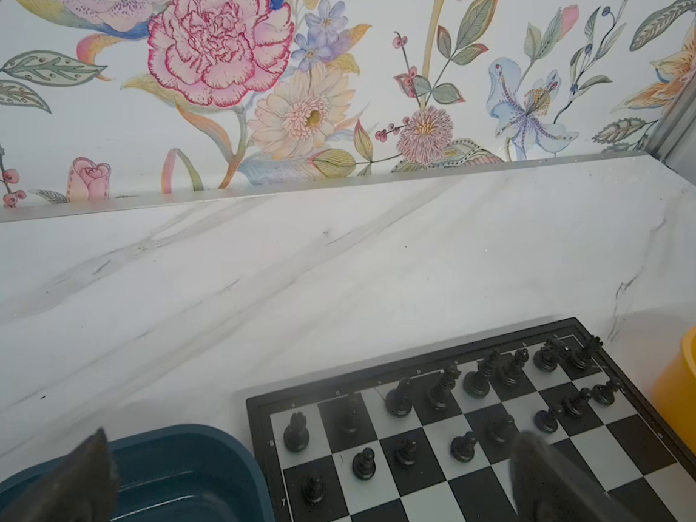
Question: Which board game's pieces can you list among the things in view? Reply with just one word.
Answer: Chess

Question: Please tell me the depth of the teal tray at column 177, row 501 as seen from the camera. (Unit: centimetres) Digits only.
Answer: 26.6

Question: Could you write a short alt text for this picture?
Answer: A chessboard with black pieces sits on a white marble-look surface beside a dark teal container, with floral wallpaper behind.

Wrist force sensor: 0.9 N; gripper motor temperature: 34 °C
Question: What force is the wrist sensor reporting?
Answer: The wrist force sensor is reporting 0.9 N.

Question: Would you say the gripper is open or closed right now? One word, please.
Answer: Open

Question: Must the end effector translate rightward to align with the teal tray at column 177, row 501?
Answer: no

